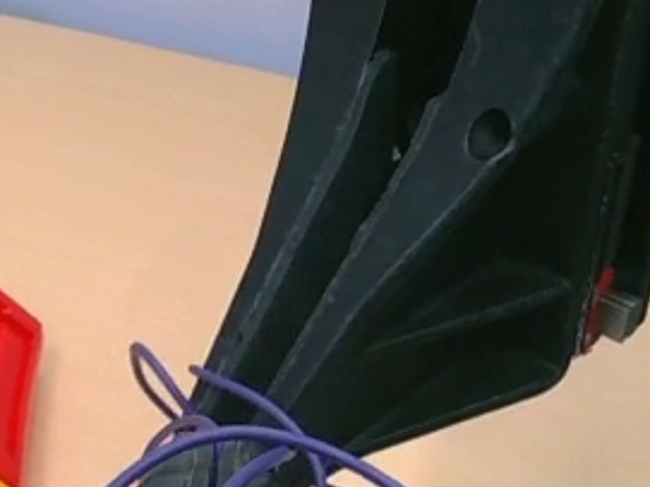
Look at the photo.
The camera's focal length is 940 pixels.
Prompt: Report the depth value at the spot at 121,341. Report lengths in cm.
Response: 54.7 centimetres

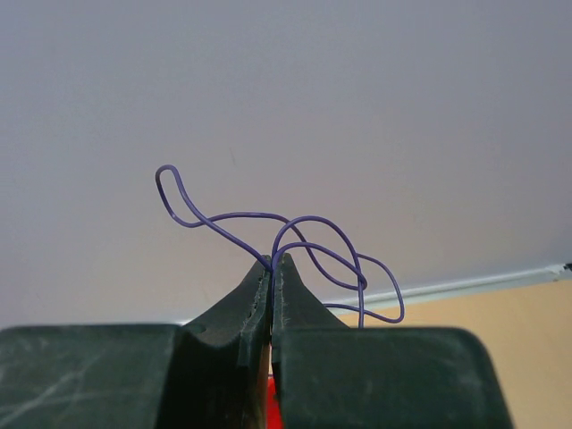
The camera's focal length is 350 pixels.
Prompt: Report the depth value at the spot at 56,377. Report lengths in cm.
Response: 3.1 centimetres

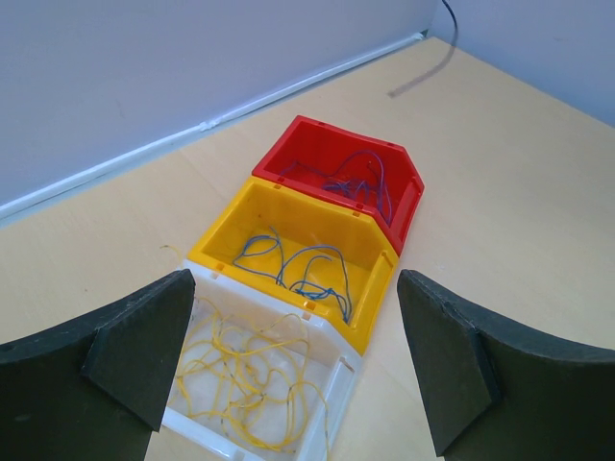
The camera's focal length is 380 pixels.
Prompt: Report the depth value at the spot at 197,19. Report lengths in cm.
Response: 47.1 centimetres

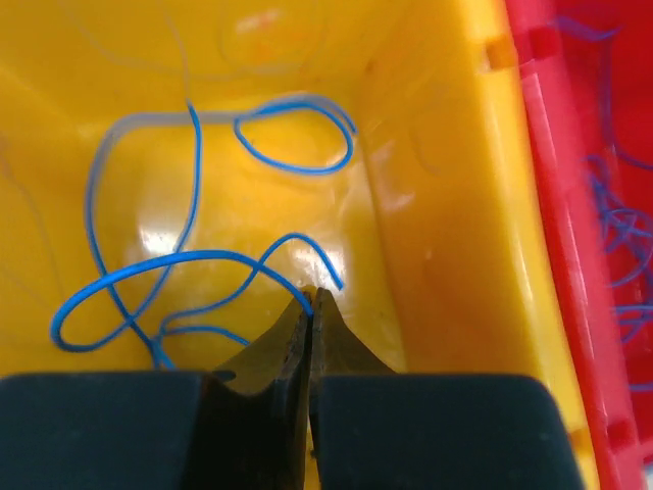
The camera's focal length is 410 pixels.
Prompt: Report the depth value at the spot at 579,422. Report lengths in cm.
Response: 9.7 centimetres

